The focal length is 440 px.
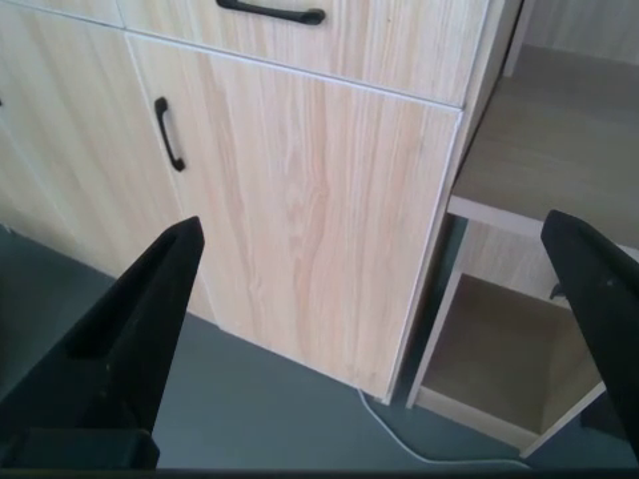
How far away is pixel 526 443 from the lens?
0.93 m

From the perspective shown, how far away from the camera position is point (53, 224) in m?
1.36

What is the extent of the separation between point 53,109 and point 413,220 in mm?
744

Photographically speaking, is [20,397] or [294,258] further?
[294,258]

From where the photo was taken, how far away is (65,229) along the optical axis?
1353 millimetres

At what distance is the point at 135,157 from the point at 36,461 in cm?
86.8

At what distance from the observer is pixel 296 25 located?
0.49 metres

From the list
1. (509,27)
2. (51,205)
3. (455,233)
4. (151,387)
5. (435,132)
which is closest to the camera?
(151,387)

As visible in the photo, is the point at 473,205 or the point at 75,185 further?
the point at 75,185

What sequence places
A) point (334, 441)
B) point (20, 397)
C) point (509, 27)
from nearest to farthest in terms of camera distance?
point (20, 397) → point (509, 27) → point (334, 441)

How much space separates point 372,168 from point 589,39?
1.671ft

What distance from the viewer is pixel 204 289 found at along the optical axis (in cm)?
111.3

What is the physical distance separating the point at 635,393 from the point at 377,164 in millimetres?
493

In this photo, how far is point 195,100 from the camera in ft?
2.15

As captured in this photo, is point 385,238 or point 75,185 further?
point 75,185

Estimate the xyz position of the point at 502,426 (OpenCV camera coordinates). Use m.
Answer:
(0.388, 0.397, 0.916)

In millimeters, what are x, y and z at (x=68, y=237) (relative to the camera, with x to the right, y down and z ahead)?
(-782, -5, 1390)

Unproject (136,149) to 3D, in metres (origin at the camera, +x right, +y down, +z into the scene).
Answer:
(-0.340, -0.166, 0.831)

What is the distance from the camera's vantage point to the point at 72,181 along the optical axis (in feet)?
3.52

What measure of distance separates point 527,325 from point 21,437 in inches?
43.71

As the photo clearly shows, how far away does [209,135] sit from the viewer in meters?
0.69

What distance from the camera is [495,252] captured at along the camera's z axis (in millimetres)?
579

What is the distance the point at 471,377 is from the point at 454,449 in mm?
187
